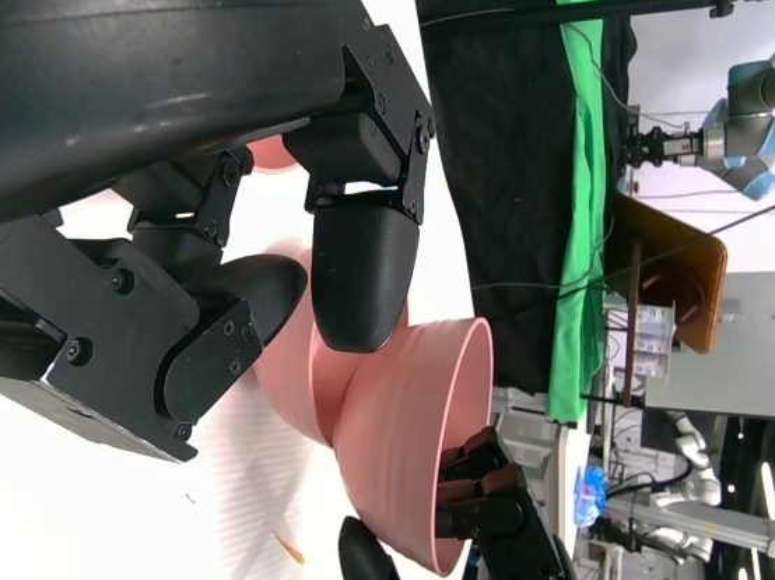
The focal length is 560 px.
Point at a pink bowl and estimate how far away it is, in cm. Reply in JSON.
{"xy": [417, 401], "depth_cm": 23.8}
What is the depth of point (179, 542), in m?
0.252
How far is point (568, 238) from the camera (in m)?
0.946
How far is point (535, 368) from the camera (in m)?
1.125
